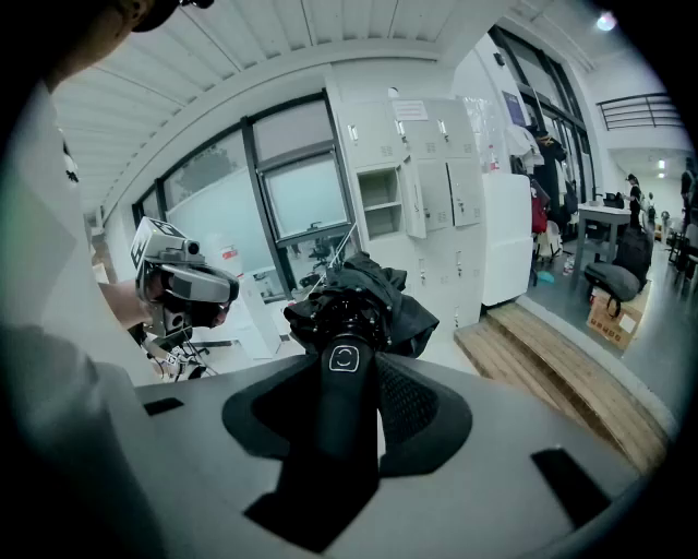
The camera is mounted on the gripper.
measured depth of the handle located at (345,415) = 8 cm
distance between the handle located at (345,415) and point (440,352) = 143 cm
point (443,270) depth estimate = 106 cm
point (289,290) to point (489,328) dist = 203 cm
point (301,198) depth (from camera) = 162 cm
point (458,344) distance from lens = 116 cm
